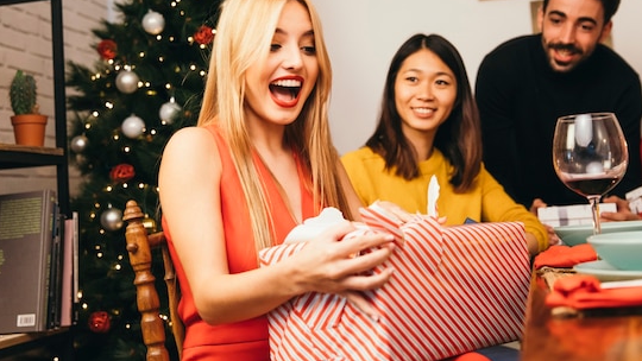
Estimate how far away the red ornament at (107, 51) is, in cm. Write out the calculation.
Opposite edges: (106, 38), (106, 60)
True size ≈ 8.5 cm
Size in pixels = 60 − 38 = 22 px
Focal length ≈ 740 px
Distance = focal length × true size / size in pixels = 740 × 8.5 / 22 = 285.9 cm
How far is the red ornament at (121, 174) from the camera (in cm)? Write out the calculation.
Opposite edges: (109, 173), (135, 173)
True size ≈ 9.7 cm
Size in pixels = 135 − 109 = 26 px
Distance = focal length × true size / size in pixels = 740 × 9.7 / 26 = 276.1 cm
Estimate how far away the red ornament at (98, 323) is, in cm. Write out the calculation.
Opposite edges: (87, 322), (111, 322)
True size ≈ 8.6 cm
Size in pixels = 111 − 87 = 24 px
Distance = focal length × true size / size in pixels = 740 × 8.6 / 24 = 265.2 cm
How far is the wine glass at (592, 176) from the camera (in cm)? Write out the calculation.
Opposite edges: (591, 113), (595, 234)
True size ≈ 17.4 cm
Size in pixels = √((595 − 591)² + (234 − 113)²) = 121 px
Distance = focal length × true size / size in pixels = 740 × 17.4 / 121 = 106.4 cm
